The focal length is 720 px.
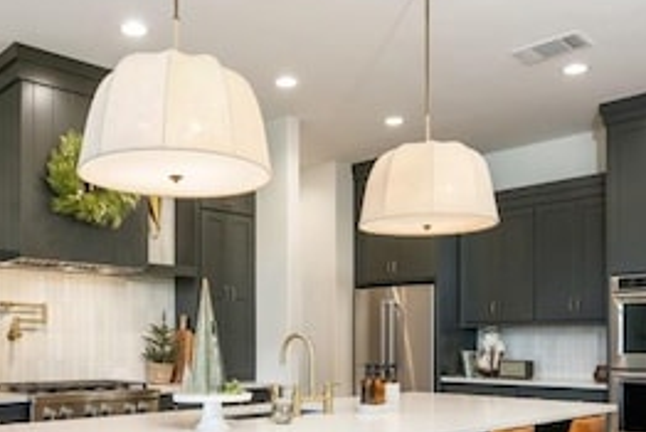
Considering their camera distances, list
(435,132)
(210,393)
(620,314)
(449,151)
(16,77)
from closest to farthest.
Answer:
(210,393)
(449,151)
(16,77)
(620,314)
(435,132)

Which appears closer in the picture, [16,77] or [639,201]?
[16,77]

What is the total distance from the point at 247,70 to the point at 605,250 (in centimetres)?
303

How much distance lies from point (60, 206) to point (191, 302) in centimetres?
141

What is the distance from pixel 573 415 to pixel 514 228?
3095 mm

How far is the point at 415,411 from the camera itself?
323 centimetres

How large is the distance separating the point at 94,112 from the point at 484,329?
510 cm

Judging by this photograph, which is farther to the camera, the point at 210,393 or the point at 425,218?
the point at 425,218

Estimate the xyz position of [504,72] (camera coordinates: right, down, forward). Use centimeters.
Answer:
(113, -87, 496)

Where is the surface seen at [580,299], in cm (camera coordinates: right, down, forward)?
(199, 69, 585)

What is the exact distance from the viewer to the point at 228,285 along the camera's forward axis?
5.55 metres

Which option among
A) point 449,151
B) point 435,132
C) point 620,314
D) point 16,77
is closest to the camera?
point 449,151

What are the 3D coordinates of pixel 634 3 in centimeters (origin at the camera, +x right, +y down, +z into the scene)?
(155, -103, 406)

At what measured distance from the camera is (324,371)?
6874 millimetres

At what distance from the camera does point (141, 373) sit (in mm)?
5153

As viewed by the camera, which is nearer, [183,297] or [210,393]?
[210,393]

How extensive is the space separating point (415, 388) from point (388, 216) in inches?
137

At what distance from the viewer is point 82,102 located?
458 centimetres

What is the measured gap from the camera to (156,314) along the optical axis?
5.32 metres

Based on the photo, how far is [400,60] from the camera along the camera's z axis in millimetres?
4725

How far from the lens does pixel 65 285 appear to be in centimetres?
482

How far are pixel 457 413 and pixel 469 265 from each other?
3.48 meters

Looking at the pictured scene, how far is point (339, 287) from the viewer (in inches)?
277
